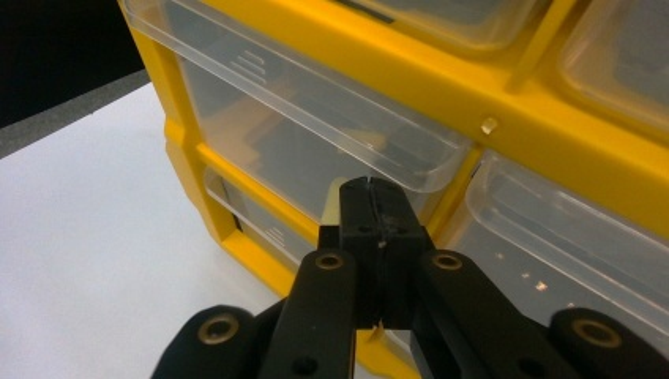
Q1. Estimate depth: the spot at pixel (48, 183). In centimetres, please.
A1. around 29.7 cm

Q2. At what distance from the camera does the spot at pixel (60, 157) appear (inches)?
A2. around 12.4 in

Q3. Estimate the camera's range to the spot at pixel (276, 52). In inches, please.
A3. around 3.4 in

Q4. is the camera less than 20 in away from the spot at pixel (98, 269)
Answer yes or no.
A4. yes

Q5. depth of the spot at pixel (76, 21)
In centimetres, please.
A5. around 93.4 cm

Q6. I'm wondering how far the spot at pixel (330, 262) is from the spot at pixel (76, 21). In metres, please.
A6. around 1.209 m

